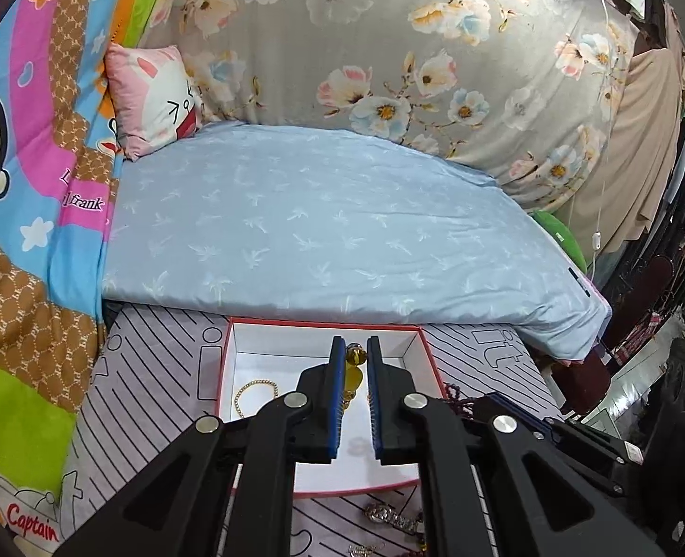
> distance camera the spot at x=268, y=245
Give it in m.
0.454
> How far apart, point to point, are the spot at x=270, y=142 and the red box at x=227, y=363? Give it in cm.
76.0
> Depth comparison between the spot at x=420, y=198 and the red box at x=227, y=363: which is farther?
spot at x=420, y=198
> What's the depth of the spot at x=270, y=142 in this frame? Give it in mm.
824
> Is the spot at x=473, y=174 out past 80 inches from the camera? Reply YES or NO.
NO.
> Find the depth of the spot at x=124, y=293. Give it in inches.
12.5
